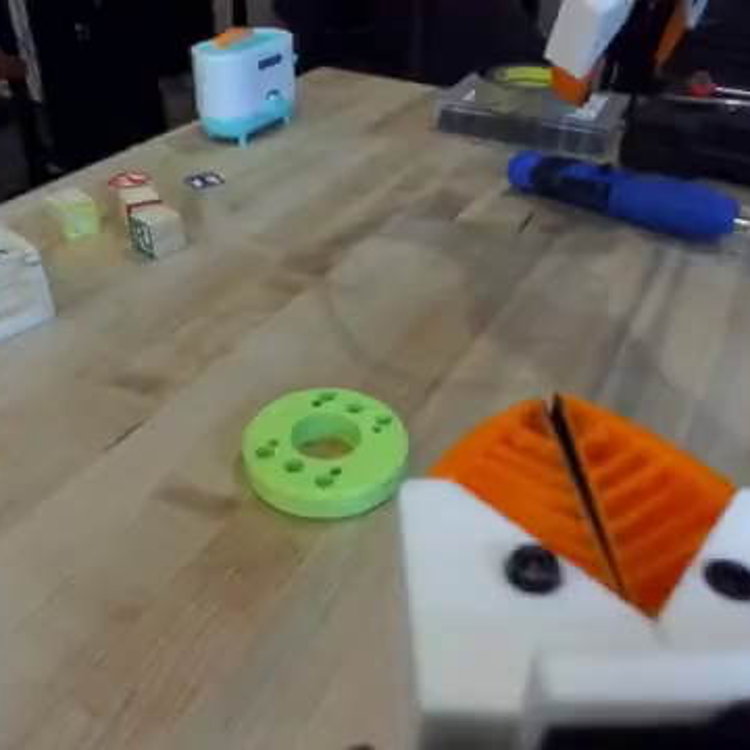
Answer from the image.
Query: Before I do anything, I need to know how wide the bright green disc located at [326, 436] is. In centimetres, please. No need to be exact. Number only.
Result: 9
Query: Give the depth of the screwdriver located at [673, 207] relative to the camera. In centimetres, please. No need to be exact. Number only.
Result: 63
